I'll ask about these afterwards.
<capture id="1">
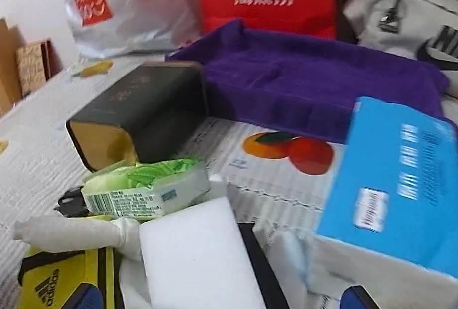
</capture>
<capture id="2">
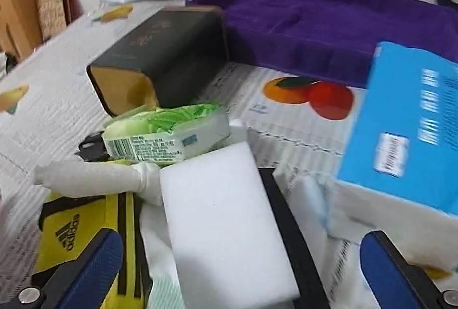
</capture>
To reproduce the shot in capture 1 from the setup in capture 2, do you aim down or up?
up
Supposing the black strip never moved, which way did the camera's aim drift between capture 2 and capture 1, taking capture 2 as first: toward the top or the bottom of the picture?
the top
